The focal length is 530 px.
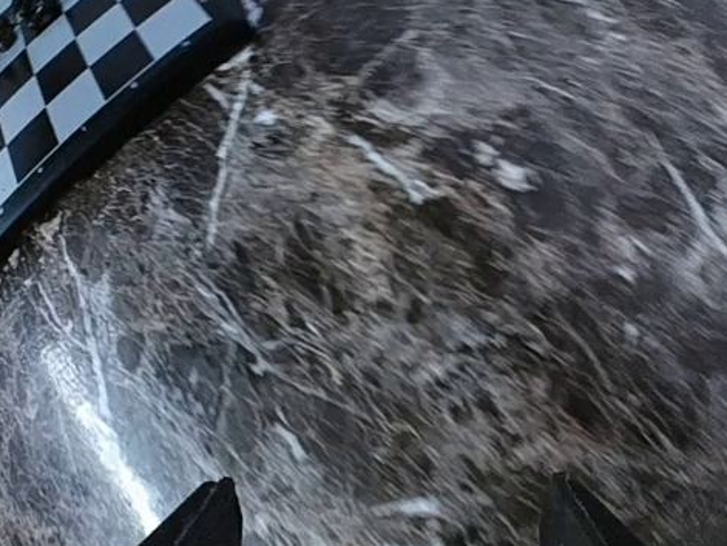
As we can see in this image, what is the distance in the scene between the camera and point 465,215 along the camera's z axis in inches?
7.71

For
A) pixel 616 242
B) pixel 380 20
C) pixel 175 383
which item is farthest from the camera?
pixel 380 20

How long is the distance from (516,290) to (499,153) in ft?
0.18

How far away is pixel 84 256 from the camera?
22.7 centimetres

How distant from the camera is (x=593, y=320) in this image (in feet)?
0.58

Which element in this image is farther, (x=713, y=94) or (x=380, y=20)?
(x=380, y=20)

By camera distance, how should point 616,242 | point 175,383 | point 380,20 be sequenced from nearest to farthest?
point 616,242 → point 175,383 → point 380,20

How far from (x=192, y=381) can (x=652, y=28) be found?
25.3 cm

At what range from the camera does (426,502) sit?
17.4cm

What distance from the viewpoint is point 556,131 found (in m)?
0.20

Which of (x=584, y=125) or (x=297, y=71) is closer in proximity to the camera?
(x=584, y=125)

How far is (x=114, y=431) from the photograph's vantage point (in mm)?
203

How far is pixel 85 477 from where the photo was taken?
0.20m

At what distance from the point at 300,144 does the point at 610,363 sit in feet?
0.49

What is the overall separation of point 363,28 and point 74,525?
0.863 ft

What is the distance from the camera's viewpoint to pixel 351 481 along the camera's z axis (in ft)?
0.59

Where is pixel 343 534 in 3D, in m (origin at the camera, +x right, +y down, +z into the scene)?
(-0.008, 0.095, 0.176)

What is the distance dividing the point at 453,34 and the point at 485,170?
6.9 cm

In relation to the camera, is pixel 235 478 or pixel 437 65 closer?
pixel 235 478

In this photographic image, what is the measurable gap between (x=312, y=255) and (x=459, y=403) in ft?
0.26

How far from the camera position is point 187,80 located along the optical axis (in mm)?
233

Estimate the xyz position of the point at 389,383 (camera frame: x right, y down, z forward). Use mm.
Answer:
(9, 39, 187)

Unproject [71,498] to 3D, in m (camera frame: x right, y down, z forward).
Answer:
(-0.131, 0.103, 0.200)
